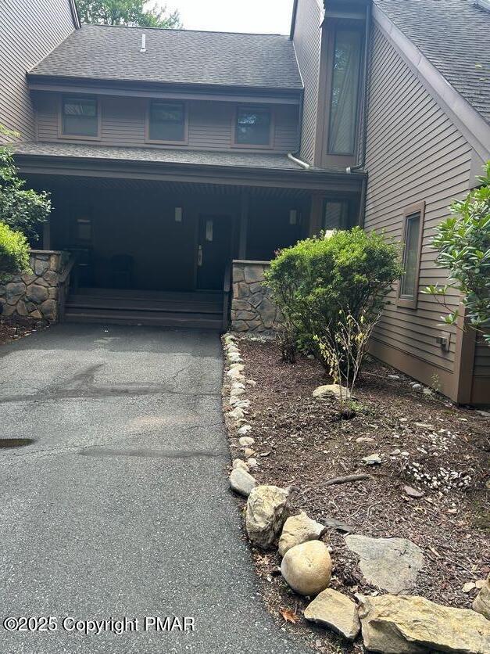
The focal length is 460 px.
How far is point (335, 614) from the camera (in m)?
1.903
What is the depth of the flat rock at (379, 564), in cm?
221.3
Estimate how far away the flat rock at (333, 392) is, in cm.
451.6
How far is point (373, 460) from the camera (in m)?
3.154
